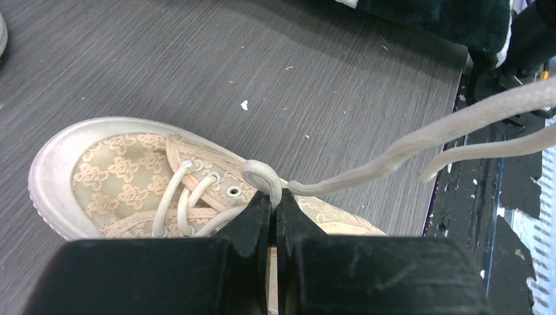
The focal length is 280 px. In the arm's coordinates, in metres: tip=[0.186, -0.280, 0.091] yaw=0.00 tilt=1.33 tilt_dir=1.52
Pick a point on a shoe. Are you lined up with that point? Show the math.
Shoe: pixel (134, 180)
Where the gripper would land if it went straight down: (256, 225)
Offset right in the picture ~ -0.082 m
Offset up in the picture ~ 0.016 m
Picture right, in the arm's axes = (cos(yaw), sin(yaw)) = (cos(0.00), sin(0.00)) = (1.000, 0.000)
Picture up, in the arm's axes = (-sin(yaw), cos(yaw)) = (0.000, 1.000)
Move = offset right * picture right + offset up * picture up = -0.082 * (1.000, 0.000) + 0.016 * (0.000, 1.000) = (-0.082, 0.016) m
Goal = tip + move = (0.186, -0.280) + (-0.082, 0.016) = (0.104, -0.264) m
Length of the move = sqrt((-0.082)**2 + 0.016**2) = 0.084 m
Lined up (within 0.02 m)? 0.084 >= 0.02, so no
